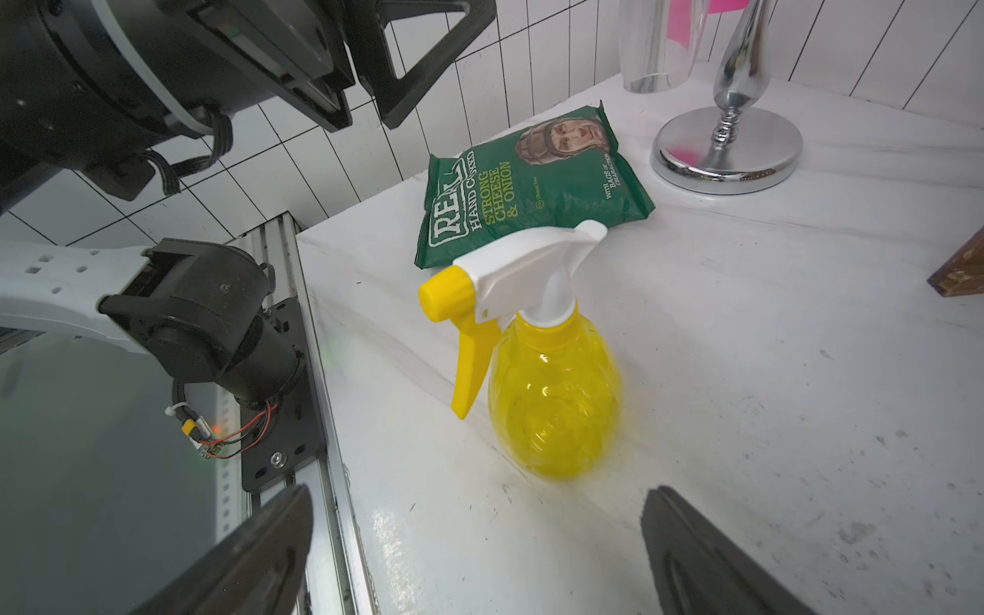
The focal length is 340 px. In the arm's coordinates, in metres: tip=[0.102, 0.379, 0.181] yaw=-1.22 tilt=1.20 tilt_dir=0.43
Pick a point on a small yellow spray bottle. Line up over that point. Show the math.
Small yellow spray bottle: at (554, 394)
Where the gripper would land: (531, 579)
Error right in the picture: about 0.028 m
Error up in the picture: about 0.067 m
Picture right, in the arm's axes = (cos(yaw), sin(yaw)) = (cos(-1.22), sin(-1.22)) = (0.344, -0.939)
Picture up, in the arm's axes = (-sin(yaw), cos(yaw)) = (0.939, 0.344)
Move = error right * picture right + error up * picture up = 0.028 * (0.344, -0.939) + 0.067 * (0.939, 0.344) = (0.073, -0.003) m
New position = tip + move = (0.102, 0.379) + (0.073, -0.003) = (0.175, 0.376) m
Length of the move = sqrt(0.073^2 + (-0.003)^2) = 0.073 m
Lined up before the move (within 0.02 m)? 0.073 >= 0.02, so no
